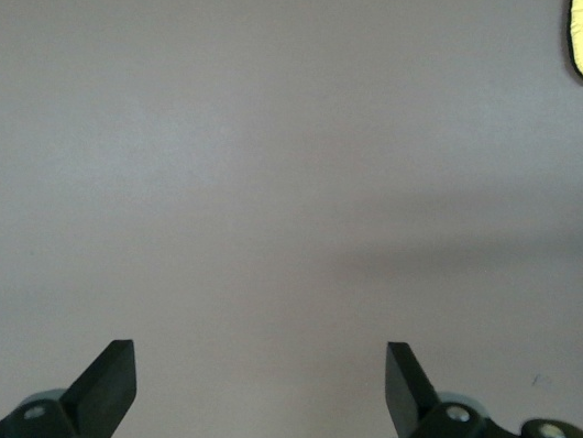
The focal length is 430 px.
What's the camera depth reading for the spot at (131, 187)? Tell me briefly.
Looks like 592 millimeters.

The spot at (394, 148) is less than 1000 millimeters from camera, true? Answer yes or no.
Yes.

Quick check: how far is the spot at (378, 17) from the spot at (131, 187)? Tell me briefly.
412 millimeters or so.

